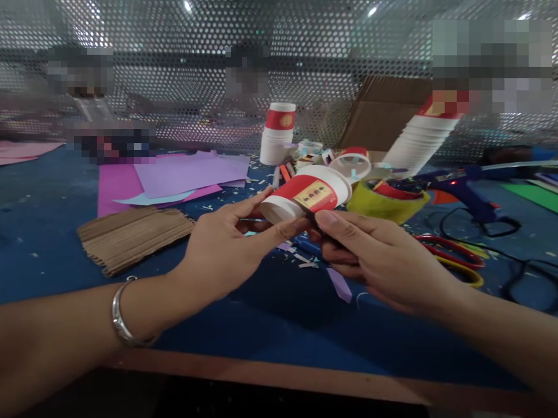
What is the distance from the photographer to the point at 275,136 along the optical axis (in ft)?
1.498

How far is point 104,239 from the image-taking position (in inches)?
9.18

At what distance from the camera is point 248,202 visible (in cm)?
19.7

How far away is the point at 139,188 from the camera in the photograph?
349 millimetres

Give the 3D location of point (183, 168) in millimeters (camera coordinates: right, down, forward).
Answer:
(-224, -127, 445)

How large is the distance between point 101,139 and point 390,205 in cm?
61.9

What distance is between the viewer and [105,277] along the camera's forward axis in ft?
0.631

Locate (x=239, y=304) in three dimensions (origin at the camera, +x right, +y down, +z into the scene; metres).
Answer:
(-0.041, 0.128, 0.197)

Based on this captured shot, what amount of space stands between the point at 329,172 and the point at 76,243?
33.2 cm

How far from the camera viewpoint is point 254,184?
0.419 meters

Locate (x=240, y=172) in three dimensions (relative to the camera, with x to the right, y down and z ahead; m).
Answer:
(-0.091, -0.112, 0.458)

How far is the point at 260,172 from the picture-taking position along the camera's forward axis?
0.469 meters

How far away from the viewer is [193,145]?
1.917 feet

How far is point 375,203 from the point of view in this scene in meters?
0.330

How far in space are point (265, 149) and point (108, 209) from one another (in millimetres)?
368

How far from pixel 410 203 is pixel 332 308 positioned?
0.224 metres
